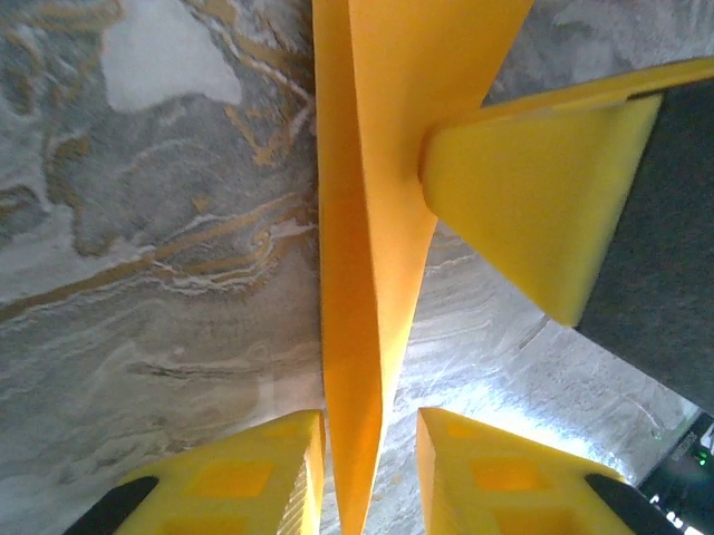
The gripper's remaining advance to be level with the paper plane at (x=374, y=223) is 2.5 centimeters.
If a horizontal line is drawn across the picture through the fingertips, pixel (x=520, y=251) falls above it.
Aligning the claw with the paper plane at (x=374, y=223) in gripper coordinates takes 0.1 centimeters to the right and 3.8 centimeters up.
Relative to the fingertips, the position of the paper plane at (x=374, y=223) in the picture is higher.
